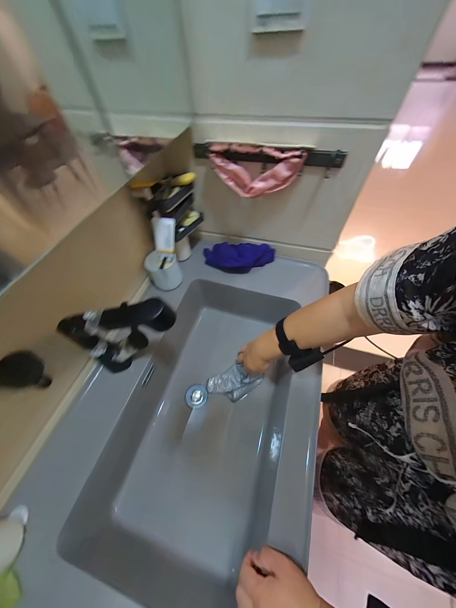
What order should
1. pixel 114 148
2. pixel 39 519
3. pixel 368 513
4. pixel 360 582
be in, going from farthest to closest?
pixel 360 582
pixel 114 148
pixel 368 513
pixel 39 519

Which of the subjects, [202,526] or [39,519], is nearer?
[39,519]

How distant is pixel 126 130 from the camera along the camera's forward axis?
0.53 m

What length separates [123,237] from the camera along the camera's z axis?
52.9 cm

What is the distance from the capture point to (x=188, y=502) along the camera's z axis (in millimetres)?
535

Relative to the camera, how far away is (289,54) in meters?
0.36

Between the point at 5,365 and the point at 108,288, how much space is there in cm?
26.1

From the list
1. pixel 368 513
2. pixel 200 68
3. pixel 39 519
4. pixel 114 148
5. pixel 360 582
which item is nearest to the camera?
pixel 39 519

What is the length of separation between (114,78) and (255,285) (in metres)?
0.58

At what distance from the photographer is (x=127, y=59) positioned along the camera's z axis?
40.9 cm

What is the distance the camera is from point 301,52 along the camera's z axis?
14.18 inches

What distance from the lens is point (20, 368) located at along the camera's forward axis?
1.105 ft

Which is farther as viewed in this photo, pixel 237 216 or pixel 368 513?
pixel 237 216

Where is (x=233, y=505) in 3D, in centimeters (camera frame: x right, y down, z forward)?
(1.5, 52.7, 54.5)

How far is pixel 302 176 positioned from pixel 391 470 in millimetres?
575

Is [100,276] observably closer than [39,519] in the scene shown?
No

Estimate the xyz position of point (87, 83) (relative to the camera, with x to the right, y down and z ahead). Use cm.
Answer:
(-30.4, -47.8, 45.3)

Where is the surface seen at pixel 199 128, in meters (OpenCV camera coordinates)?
(-0.063, -0.393, 0.467)

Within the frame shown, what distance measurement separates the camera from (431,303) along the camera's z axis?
21.3 centimetres

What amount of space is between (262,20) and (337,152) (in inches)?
9.28

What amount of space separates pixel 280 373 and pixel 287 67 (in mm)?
671

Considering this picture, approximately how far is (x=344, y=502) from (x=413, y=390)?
0.36 m

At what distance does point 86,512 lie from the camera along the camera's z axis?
0.45 m
